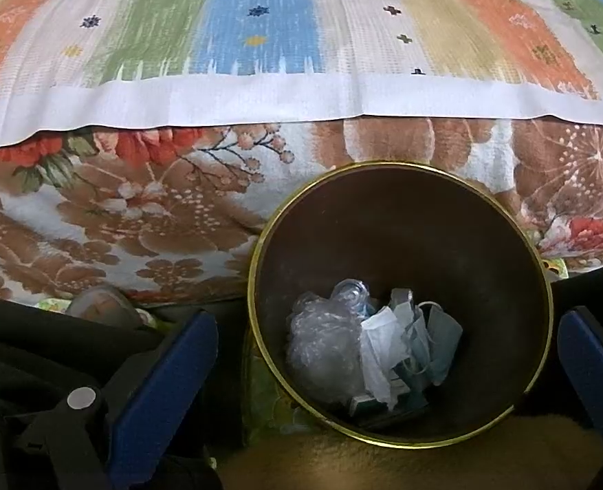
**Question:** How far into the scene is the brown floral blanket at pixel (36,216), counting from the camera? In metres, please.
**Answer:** About 0.388 metres

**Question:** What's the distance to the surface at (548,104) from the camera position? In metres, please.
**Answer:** About 0.347 metres

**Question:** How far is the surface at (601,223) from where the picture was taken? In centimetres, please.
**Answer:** About 43.2 centimetres

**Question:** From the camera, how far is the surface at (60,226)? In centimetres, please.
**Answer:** About 40.8 centimetres

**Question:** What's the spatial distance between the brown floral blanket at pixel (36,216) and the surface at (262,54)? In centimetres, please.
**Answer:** About 29.0 centimetres

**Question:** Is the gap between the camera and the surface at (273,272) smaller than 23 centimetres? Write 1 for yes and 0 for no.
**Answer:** 0

